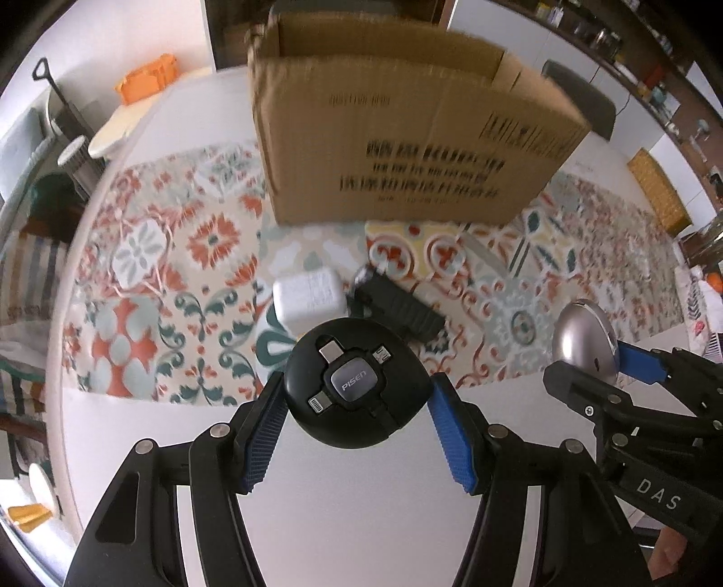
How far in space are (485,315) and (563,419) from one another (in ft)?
0.442

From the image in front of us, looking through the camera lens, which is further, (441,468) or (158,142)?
(158,142)

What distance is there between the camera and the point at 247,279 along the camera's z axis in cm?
21.2

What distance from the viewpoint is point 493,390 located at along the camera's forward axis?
201 millimetres

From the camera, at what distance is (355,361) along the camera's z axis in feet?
0.330

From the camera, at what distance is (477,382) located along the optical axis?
20.2 centimetres

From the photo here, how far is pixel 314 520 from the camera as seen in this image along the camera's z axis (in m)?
0.156

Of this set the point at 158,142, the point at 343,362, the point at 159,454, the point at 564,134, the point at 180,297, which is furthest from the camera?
the point at 158,142

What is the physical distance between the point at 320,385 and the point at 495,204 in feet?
0.721

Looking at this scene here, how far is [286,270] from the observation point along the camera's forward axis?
218 millimetres

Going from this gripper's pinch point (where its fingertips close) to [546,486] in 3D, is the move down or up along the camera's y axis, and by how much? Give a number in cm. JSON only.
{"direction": "down", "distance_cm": 1.9}

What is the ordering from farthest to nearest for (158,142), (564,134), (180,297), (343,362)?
1. (158,142)
2. (180,297)
3. (564,134)
4. (343,362)

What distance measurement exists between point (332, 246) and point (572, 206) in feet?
1.162

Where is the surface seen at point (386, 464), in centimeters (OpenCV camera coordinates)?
(2.0, 11.3, 17.6)

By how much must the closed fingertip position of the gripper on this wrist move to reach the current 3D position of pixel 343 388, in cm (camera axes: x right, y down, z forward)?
(-0.5, -0.6, -3.4)

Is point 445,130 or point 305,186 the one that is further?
point 305,186

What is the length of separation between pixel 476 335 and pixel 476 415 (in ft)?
0.471

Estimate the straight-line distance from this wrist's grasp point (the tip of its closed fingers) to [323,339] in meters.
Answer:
0.036

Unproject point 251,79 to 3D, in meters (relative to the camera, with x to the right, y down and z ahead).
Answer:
(-0.054, -0.114, 0.096)

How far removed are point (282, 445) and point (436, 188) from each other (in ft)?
0.730

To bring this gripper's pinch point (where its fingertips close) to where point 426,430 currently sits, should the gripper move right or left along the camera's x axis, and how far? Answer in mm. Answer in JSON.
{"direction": "right", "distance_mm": 50}

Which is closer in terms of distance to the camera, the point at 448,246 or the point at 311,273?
the point at 311,273

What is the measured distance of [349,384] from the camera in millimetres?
97

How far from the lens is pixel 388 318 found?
0.188 m

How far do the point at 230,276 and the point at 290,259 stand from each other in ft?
0.174

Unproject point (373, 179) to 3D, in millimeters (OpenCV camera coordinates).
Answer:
(10, -90, 181)

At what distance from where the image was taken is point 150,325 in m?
0.189
